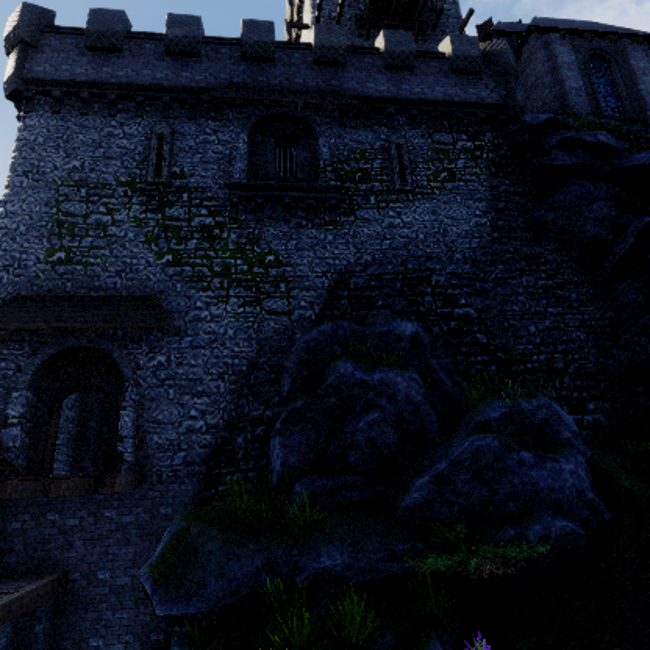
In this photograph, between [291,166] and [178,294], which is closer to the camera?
[178,294]

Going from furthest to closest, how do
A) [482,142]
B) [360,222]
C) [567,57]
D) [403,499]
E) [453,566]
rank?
[567,57] → [482,142] → [360,222] → [403,499] → [453,566]

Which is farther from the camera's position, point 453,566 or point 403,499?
point 403,499

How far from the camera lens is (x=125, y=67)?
18572 millimetres

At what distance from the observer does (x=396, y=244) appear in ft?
60.5

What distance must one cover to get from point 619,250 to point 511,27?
17182 mm

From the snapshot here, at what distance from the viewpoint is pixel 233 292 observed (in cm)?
1712

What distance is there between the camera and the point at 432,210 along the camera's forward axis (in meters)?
19.1

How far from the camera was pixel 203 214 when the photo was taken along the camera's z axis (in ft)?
58.3

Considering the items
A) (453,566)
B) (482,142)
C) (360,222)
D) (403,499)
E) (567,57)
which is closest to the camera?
(453,566)

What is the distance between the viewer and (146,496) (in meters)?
15.1

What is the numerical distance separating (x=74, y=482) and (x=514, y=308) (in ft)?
47.5

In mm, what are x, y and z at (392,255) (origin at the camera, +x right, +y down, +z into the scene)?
(2516, -2656, 18304)

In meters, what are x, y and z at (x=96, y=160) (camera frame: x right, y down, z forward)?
(-8.41, -6.12, 17.78)

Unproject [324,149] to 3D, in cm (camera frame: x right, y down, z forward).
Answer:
(-3, -697, 1896)

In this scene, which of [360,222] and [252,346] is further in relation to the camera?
[360,222]

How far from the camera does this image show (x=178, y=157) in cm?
1826

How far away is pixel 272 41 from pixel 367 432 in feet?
52.7

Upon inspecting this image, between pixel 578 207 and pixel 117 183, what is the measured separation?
17334 millimetres

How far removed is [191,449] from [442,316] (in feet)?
30.1

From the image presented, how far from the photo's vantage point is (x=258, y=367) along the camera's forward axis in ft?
53.5

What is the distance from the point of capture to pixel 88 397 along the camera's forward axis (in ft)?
68.8

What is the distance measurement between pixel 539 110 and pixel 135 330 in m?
20.1
